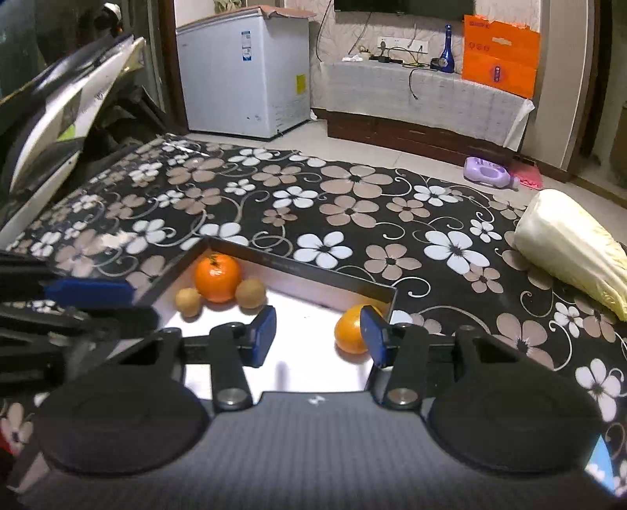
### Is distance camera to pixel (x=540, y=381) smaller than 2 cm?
no

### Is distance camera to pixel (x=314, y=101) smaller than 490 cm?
yes

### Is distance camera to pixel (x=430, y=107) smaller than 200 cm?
yes

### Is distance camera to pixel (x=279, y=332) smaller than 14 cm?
no

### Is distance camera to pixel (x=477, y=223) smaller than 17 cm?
no

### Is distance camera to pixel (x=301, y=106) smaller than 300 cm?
yes

